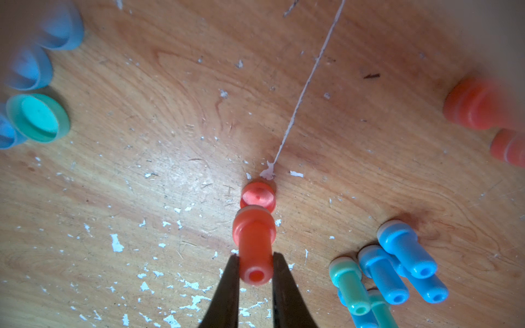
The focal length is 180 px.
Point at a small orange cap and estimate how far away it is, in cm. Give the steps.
Pixel: (257, 195)
Endpoints: (241, 192), (276, 197)
Span in pixels = sqrt((276 - 241)^2 + (197 - 192)^2) = 35 px
True span: about 2.4 cm
Depth = focal length * true span / span in pixels = 180 * 2.4 / 35 = 12.3 cm
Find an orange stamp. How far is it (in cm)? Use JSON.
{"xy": [253, 235], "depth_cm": 9.5}
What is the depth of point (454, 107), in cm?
11.2
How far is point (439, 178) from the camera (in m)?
0.14
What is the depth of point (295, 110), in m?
0.12
